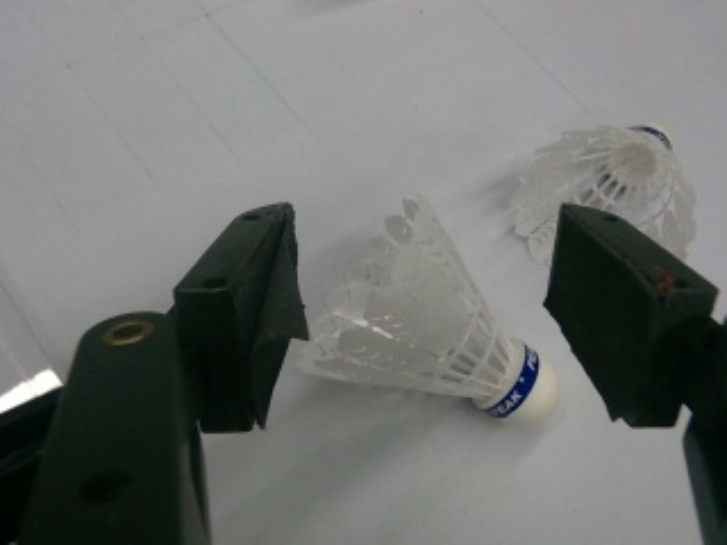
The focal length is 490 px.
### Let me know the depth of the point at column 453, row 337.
133 mm.

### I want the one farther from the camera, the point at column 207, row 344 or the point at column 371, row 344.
The point at column 371, row 344.

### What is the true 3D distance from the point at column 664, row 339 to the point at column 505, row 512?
105 mm.

